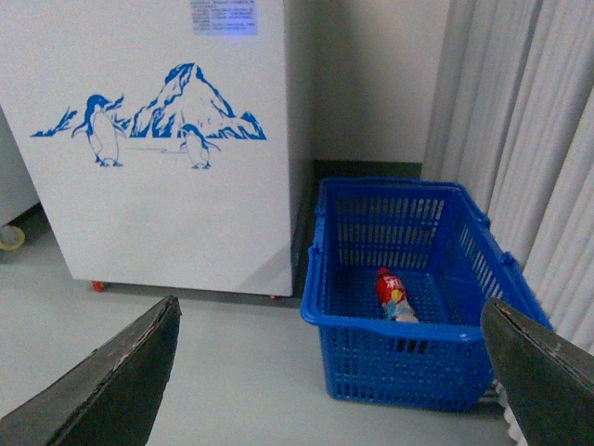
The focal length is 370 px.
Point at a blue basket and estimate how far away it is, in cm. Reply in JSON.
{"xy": [408, 371], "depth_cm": 59.4}
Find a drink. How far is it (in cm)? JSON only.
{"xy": [393, 295], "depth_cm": 78.0}
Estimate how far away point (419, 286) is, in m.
0.882
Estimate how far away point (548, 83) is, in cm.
49.0
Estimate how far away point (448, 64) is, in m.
0.926
